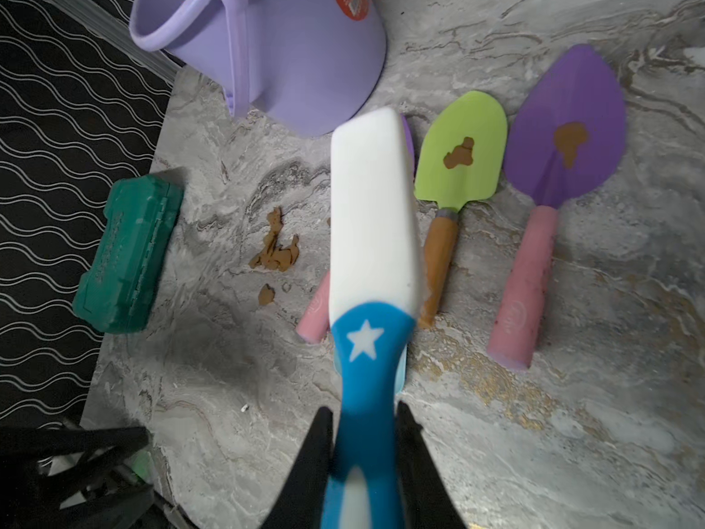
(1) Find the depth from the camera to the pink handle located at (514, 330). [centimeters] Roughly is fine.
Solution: About 18 cm from the camera.
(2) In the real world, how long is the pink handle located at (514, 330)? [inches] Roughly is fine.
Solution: close to 4 in
